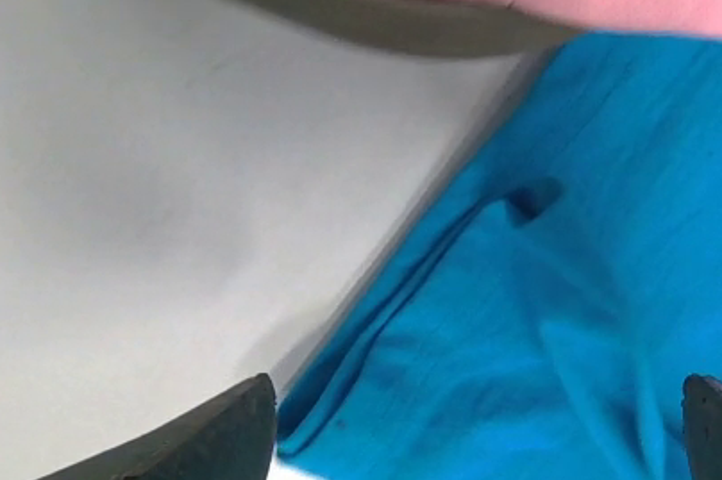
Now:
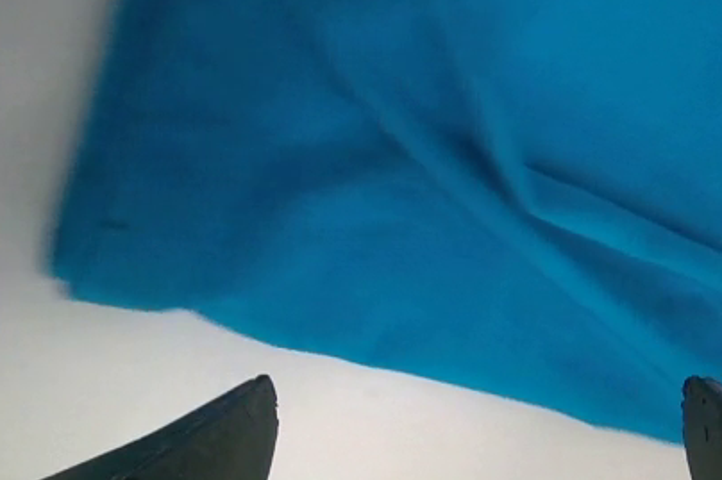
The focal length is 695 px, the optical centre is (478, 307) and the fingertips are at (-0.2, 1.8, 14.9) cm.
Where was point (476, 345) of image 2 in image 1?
out of view
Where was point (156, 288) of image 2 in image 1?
[350, 471]
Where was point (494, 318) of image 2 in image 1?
out of view
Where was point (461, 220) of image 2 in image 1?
[596, 462]
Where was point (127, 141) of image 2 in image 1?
[368, 359]
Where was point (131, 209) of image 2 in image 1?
[352, 412]
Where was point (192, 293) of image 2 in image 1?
out of view
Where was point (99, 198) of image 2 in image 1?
[335, 398]
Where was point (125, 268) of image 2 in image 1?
[336, 454]
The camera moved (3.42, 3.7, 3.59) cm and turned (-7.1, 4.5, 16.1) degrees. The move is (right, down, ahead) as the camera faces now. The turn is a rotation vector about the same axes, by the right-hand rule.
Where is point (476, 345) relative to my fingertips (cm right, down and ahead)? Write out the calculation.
Same point in image 1: out of view, so can't triangulate
Depth ~ 21.5 cm
Right of the camera = (x - centre x) * depth / focal length = (476 - 478) * 21.5 / 695 = -0.1 cm
Down from the camera = (y - centre y) * depth / focal length = (345 - 307) * 21.5 / 695 = 1.2 cm
Offset = (right, down, depth) - fingertips = (-0.1, 1.2, 21.5) - (-0.2, 1.8, 14.9) = (0.1, -0.6, 6.6) cm
Between the fingers? no
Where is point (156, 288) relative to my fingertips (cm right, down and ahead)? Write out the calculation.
Same point in image 1: (350, 471)
Lens distortion: small
With the camera's turn undone = (350, 471) rotated by (7.1, -4.5, -16.1) degrees = (336, 421)
Parallax in x = 336 - 156 = 180 px
Pixels from centre = 336 - 478 = -142 px
Depth = (focal length * move right - pixels from centre * move ahead) / parallax = (695 * 3.42 - (-142) * 3.59) / 180 = (2376.9 - (-509.78)) / 180 = 2886.68 / 180 = 16.0 cm
Right of the camera = (x - centre x) * depth / focal length = (156 - 478) * 16.0 / 695 = -7.4 cm
Down from the camera = (y - centre y) * depth / focal length = (288 - 307) * 16.0 / 695 = -0.4 cm
Offset = (right, down, depth) - fingertips = (-7.4, -0.4, 16.0) - (-0.2, 1.8, 14.9) = (-7.2, -2.2, 1.1) cm
Between the fingers? no
